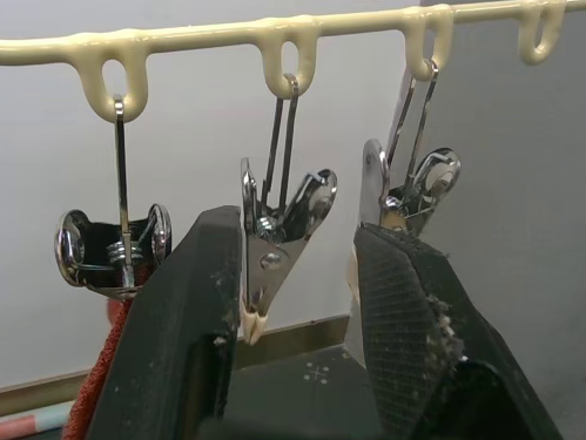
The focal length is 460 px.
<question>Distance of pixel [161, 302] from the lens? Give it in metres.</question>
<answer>0.068 metres</answer>
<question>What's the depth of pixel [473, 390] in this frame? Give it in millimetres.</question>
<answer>65 millimetres</answer>
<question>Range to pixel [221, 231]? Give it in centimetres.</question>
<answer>8.3 centimetres</answer>
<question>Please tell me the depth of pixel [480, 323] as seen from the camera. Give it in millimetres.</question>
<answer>70 millimetres</answer>
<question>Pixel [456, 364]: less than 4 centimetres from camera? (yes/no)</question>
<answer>No</answer>
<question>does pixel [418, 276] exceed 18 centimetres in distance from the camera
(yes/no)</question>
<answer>No</answer>
